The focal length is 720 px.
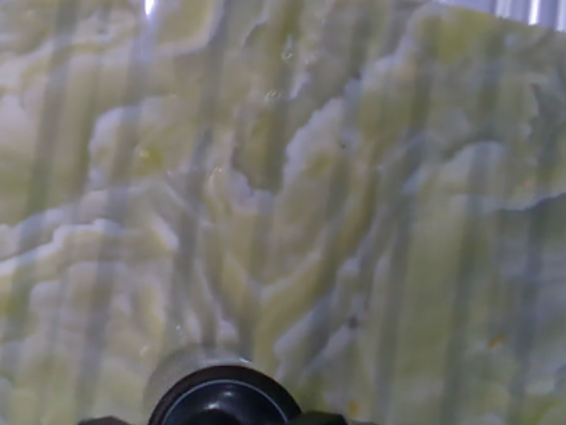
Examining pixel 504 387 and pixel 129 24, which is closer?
pixel 129 24

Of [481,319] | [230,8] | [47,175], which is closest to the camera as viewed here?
[47,175]

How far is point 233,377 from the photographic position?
24.5 centimetres

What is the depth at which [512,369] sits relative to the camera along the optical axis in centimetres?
42.7

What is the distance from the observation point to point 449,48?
42.8 centimetres

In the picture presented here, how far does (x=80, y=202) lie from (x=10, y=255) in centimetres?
4.5

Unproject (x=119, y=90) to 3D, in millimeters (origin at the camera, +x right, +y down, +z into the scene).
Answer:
(-87, -65, 379)

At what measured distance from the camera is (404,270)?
1.360 feet

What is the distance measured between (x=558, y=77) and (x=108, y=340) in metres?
0.301

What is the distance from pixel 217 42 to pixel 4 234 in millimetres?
153

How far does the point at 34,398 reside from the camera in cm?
36.1

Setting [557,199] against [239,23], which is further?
[557,199]

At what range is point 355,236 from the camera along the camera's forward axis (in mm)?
408

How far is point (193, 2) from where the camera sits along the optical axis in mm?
392

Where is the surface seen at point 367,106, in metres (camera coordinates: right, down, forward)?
(0.048, -0.060, 0.414)

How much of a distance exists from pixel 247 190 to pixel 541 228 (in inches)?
6.89

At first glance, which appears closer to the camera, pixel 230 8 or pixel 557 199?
pixel 230 8

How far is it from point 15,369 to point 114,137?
130 millimetres

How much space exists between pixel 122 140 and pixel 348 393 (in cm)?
18.5

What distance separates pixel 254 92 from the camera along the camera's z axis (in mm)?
398

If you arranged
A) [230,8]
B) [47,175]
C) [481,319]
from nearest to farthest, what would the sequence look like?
[47,175] < [230,8] < [481,319]

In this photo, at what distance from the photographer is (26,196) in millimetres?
365

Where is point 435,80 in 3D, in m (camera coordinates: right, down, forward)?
(0.087, -0.075, 0.425)
